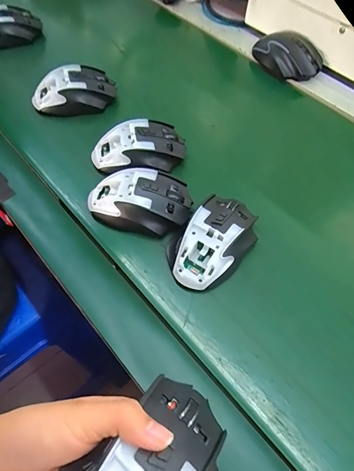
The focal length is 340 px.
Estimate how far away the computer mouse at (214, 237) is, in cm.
35.6
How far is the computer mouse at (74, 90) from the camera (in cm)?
48.1
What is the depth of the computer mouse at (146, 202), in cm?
38.1
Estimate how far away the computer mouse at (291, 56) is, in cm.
54.0
